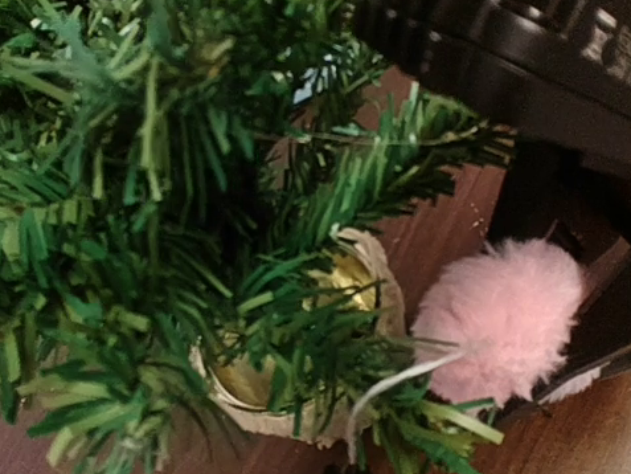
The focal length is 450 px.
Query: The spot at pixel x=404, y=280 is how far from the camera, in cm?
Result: 27 centimeters
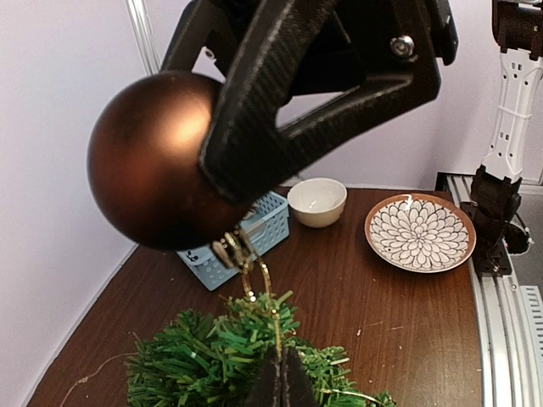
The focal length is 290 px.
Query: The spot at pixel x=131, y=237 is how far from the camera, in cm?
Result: 6 centimeters
